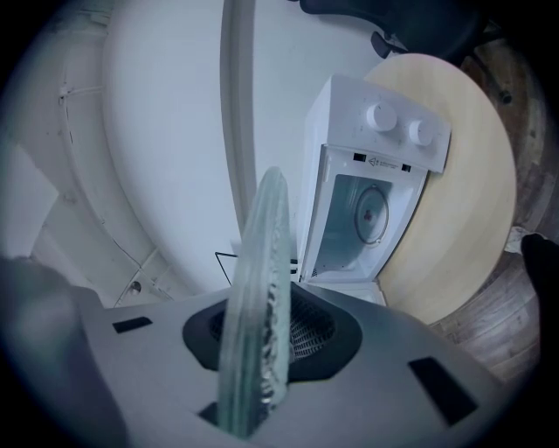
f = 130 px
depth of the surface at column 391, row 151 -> 145 millimetres.
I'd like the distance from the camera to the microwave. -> 367 millimetres.
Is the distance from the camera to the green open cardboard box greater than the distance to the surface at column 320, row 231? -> Can't see any green open cardboard box.
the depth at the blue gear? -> No blue gear in view.
